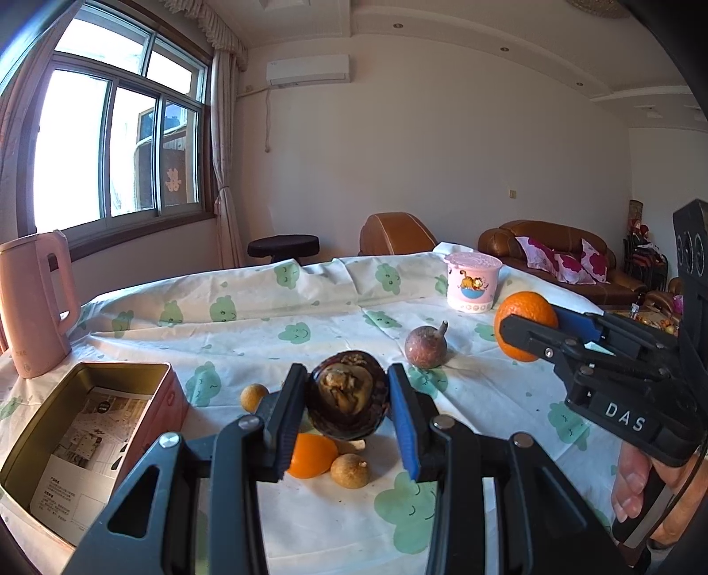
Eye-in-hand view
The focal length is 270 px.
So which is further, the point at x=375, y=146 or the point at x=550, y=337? point at x=375, y=146
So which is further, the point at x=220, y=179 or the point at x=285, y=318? point at x=220, y=179
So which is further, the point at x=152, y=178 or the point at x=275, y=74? point at x=275, y=74
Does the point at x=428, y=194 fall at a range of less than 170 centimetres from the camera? no
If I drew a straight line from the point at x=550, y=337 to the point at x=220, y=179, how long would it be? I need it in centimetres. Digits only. 246
